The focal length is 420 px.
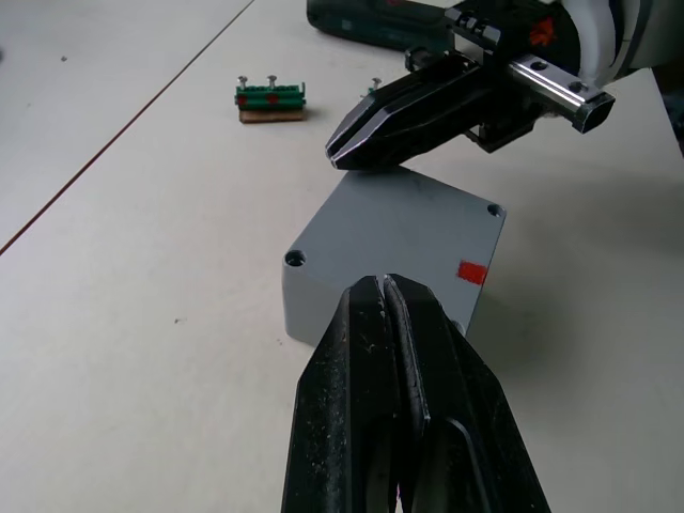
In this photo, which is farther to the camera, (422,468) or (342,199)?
(342,199)

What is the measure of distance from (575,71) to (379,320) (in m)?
0.166

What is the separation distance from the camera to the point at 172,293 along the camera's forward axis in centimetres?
20.5

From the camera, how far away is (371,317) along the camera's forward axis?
0.244 feet

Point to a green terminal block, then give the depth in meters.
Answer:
(269, 98), 0.286 meters

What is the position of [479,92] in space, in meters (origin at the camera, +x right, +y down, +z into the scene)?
(0.056, -0.067, 0.172)

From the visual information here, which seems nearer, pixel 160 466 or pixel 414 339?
pixel 414 339

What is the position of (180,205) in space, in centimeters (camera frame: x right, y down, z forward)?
(-9.3, -2.9, 23.9)

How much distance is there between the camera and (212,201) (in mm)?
243

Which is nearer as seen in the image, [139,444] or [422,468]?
[422,468]

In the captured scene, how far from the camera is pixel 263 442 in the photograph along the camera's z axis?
0.168 metres

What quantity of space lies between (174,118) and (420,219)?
204 millimetres

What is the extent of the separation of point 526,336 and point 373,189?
0.105 m

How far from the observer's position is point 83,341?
0.187 metres

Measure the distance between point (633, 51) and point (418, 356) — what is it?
0.190 metres

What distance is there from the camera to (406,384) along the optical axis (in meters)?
0.063

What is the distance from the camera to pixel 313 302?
16.0 cm

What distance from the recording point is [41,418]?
16.6 centimetres
